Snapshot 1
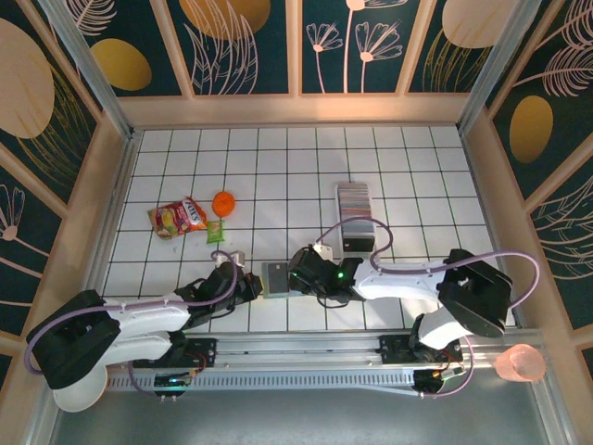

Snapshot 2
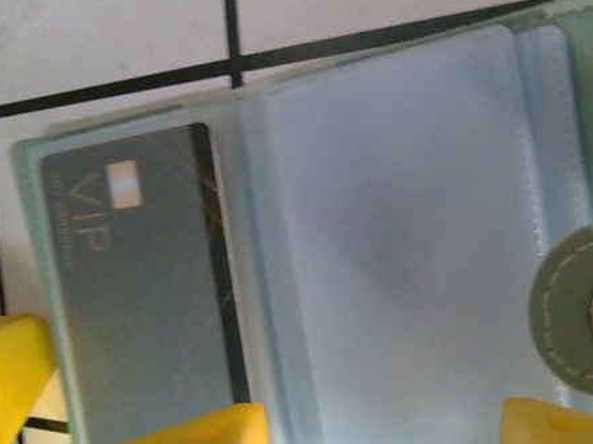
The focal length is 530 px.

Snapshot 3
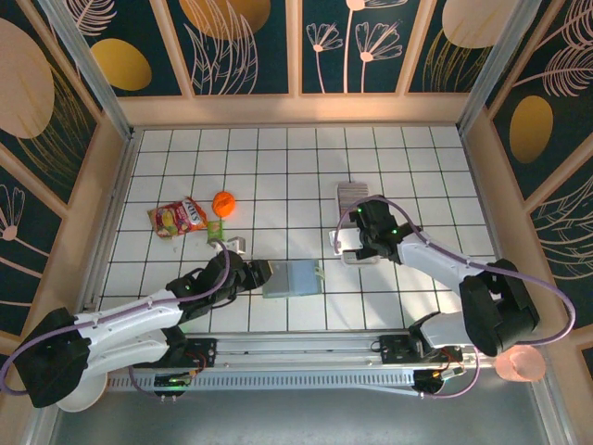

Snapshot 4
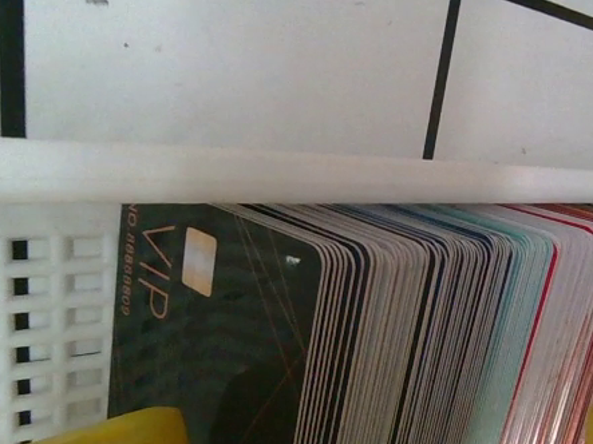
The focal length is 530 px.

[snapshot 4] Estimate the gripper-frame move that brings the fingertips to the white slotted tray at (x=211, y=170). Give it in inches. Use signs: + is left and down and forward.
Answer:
(1, -2, 0)
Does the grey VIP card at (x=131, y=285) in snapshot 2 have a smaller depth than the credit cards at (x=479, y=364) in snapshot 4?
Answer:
no
